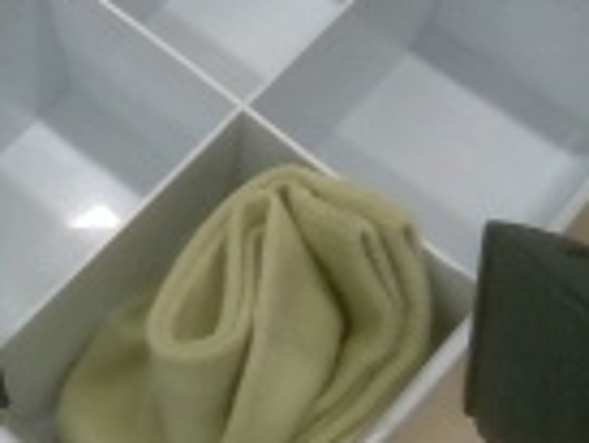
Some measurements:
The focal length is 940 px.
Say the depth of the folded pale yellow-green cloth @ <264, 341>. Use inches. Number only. 6.5
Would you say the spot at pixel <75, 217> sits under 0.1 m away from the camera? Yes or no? no
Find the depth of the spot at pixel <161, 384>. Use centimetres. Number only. 16.5
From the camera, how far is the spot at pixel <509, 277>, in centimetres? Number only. 9.7
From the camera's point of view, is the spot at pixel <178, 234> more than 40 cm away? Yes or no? no
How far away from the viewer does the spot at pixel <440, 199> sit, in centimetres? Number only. 24.4
